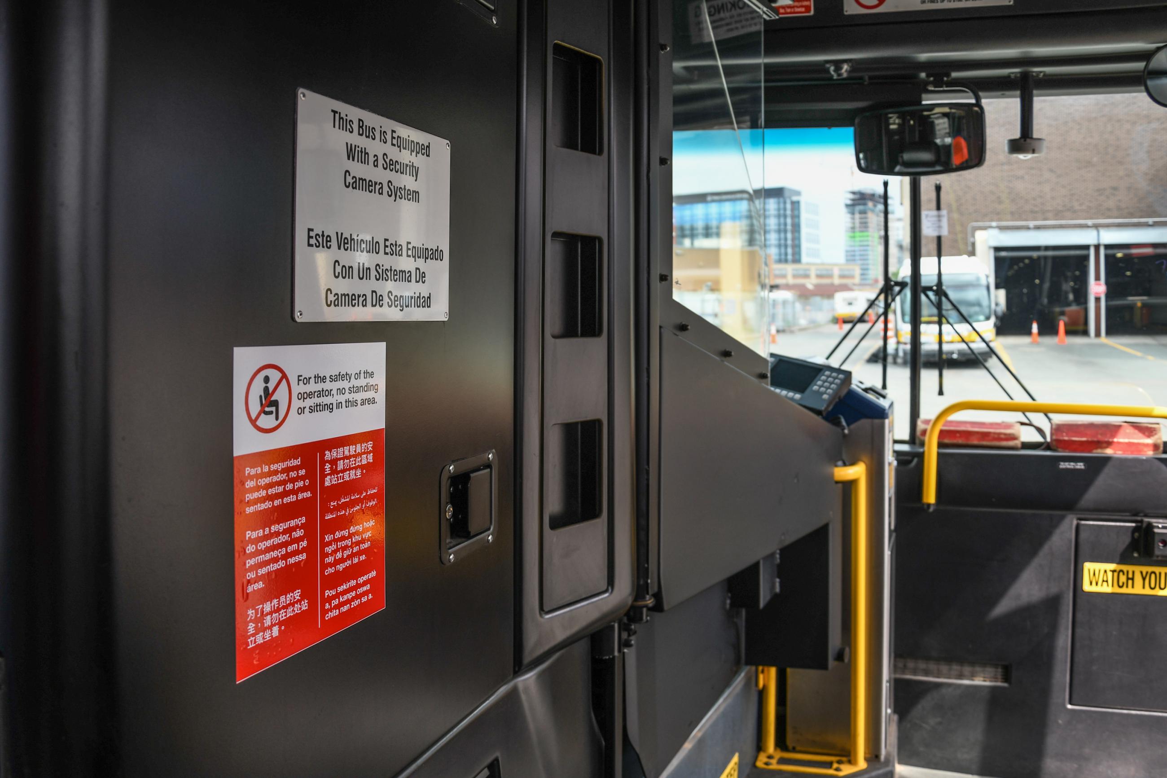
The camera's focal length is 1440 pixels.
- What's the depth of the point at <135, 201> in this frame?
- roughly 1.52 metres
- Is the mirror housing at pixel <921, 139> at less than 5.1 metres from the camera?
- yes
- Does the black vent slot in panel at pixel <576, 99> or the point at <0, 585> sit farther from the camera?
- the black vent slot in panel at pixel <576, 99>
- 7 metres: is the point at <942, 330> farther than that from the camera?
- no
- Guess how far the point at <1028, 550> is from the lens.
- roughly 3.43 metres
